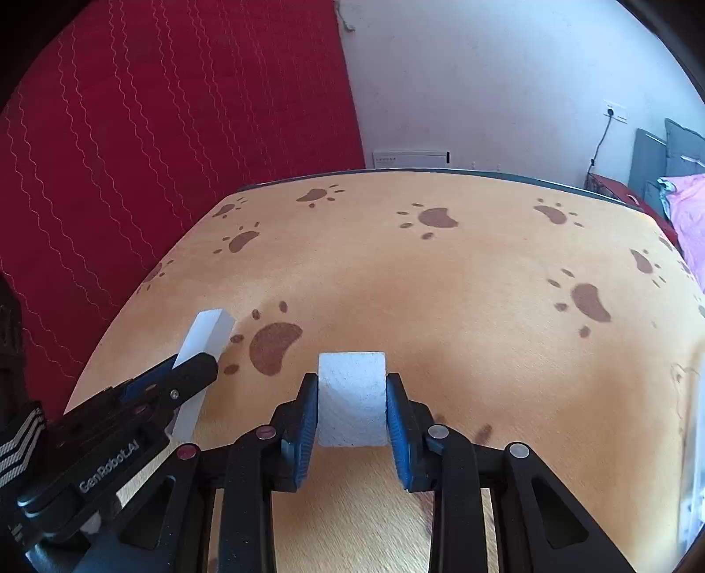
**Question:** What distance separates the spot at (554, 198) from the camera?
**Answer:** 0.260 meters

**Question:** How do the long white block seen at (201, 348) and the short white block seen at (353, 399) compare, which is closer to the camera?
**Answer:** the short white block

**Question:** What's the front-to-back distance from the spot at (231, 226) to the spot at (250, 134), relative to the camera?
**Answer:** 0.156 meters

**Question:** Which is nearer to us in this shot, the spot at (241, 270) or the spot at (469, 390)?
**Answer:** the spot at (469, 390)

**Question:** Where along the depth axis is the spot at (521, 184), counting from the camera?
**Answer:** 0.289 meters

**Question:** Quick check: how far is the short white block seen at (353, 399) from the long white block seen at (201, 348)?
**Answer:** 0.105 meters

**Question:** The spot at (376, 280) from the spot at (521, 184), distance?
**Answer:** 0.271 meters

